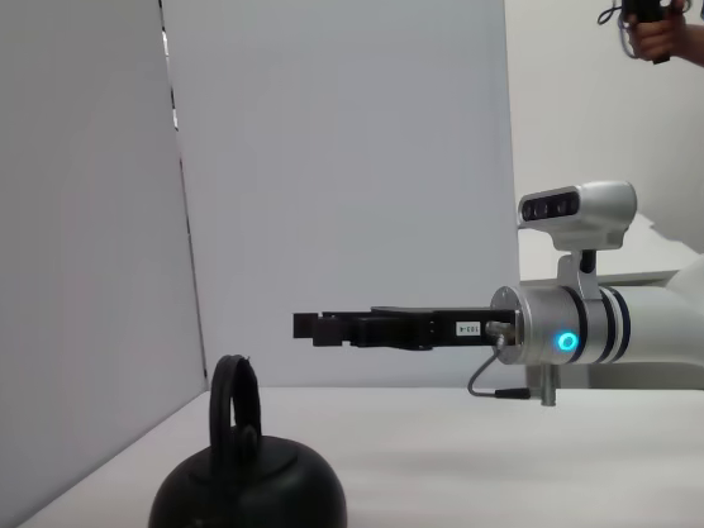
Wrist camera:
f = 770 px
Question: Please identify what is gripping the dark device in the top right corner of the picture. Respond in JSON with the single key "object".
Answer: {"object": "human hand"}

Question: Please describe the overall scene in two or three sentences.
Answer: A white and silver robot arm with a black gripper extends from the right over a white table, with a camera mounted above its wrist and a blue light glowing on its side. In the lower left foreground stands a rounded black object with an upright looped handle, resembling a kettle. Pale panels form the backdrop, and a person's hand holding a dark device is visible in the top right corner.

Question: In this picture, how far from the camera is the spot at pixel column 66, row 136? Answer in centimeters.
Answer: 74.0 centimeters.

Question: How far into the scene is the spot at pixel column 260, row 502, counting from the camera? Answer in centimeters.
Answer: 47.3 centimeters.

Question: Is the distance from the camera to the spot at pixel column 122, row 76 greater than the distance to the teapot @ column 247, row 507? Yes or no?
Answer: Yes.

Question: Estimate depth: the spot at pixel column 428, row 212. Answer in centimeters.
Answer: 88.9 centimeters.

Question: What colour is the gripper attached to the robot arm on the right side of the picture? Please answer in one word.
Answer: Black

